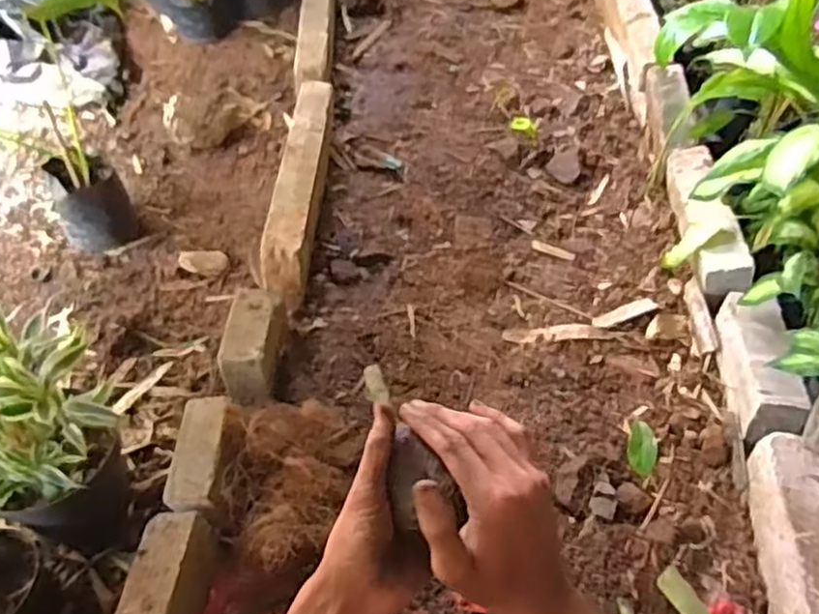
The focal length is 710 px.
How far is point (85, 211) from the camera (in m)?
1.408
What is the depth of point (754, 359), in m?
1.083
